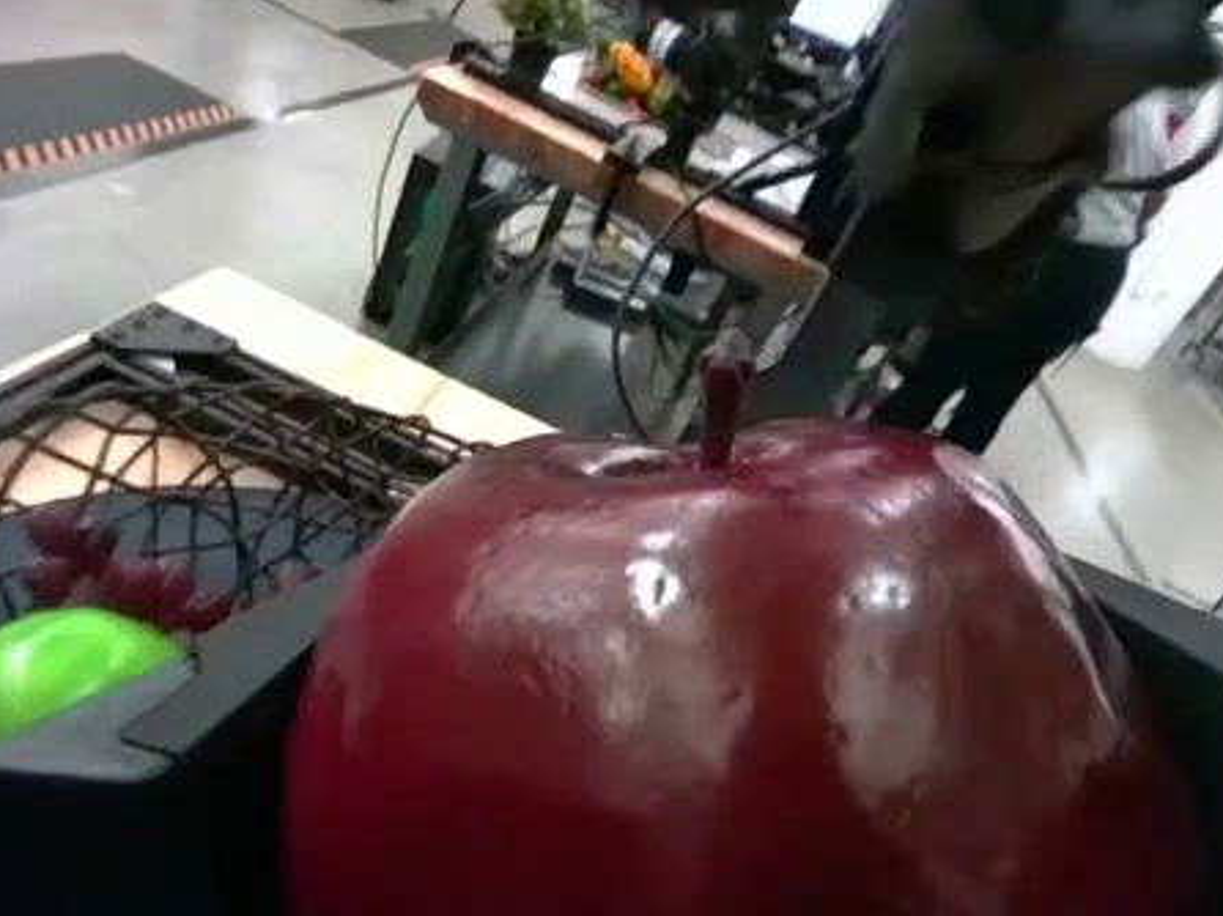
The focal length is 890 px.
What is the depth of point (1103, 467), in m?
3.60
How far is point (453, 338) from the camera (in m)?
2.15
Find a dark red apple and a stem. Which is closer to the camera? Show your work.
Dark red apple: pixel (730, 670), depth ≈ 6.0 cm
Stem: pixel (722, 396), depth ≈ 8.3 cm
Comparison: 6.0 < 8.3
Closer: dark red apple
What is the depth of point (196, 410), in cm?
51.0
